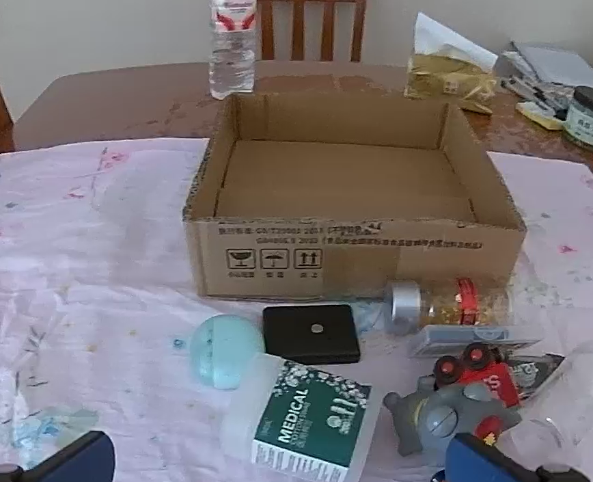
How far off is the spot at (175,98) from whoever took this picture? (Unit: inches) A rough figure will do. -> 28 in
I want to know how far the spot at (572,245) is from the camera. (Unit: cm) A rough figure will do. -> 47 cm
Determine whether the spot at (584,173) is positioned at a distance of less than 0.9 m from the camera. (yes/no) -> yes
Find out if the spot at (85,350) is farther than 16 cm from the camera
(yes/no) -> yes
